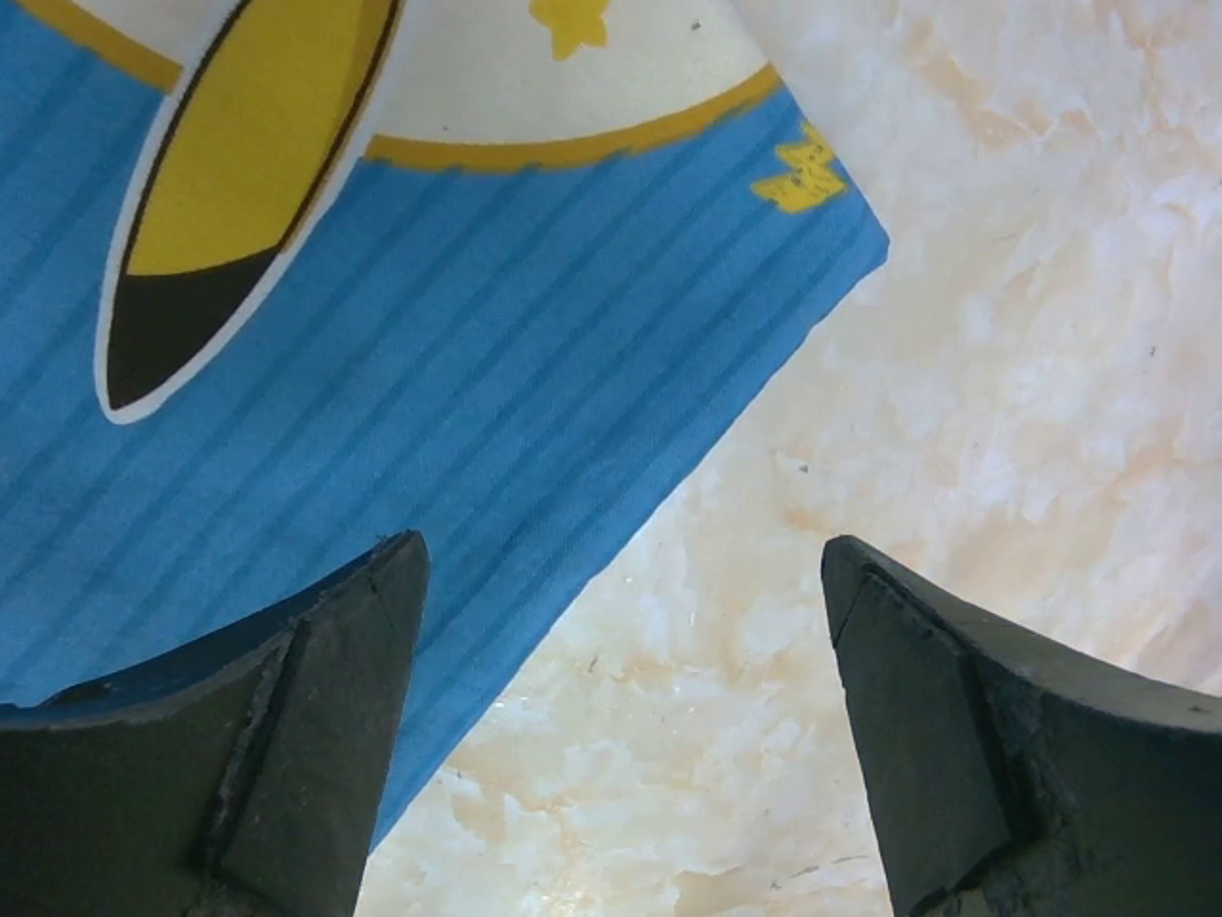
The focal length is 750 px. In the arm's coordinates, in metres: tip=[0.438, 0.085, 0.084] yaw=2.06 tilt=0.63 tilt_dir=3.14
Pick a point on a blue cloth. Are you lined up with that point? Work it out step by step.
Blue cloth: at (382, 381)
Spot straight below the gripper: (570, 481)
Offset right in the picture ~ -0.042 m
Offset up in the picture ~ 0.029 m
Picture right, in the arm's axes = (cos(yaw), sin(yaw)) = (cos(2.06), sin(2.06)) = (-0.470, 0.883)
Picture up, in the arm's axes = (-sin(yaw), cos(yaw)) = (-0.883, -0.470)
Move = offset right * picture right + offset up * picture up = -0.042 * (-0.470, 0.883) + 0.029 * (-0.883, -0.470) = (-0.006, -0.051) m
Goal = tip + move = (0.438, 0.085) + (-0.006, -0.051) = (0.432, 0.034) m
Distance to move = sqrt((-0.006)**2 + (-0.051)**2) = 0.051 m
Lined up (within 0.02 m)? 0.051 >= 0.02, so no
